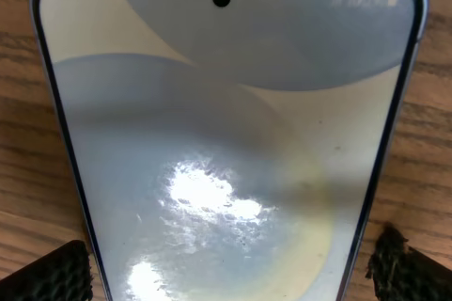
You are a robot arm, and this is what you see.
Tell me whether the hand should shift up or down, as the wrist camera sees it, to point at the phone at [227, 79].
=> up
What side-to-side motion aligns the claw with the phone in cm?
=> right by 0.2 centimetres
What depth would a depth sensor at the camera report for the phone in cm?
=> about 6.8 centimetres
